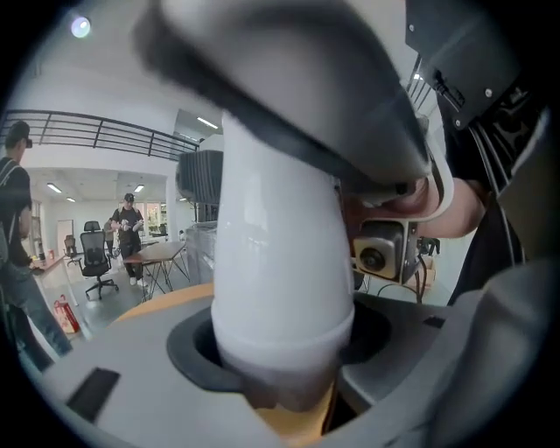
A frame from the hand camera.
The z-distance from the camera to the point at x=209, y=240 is 1.66 m.
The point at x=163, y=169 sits 3.63 m from the camera.
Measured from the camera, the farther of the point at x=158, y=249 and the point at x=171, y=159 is the point at x=171, y=159.
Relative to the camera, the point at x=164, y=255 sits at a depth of 1.66 m.
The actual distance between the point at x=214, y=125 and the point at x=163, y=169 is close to 4.02 m.
